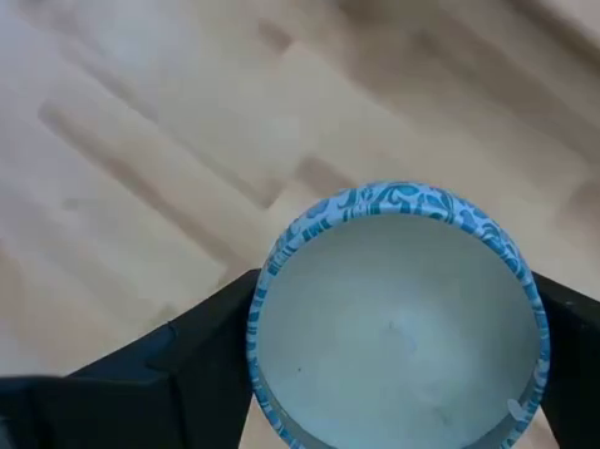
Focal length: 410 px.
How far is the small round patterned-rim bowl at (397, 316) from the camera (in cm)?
8.1
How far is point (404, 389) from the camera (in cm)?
9.4
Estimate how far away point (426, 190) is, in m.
0.080
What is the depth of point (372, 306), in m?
0.089
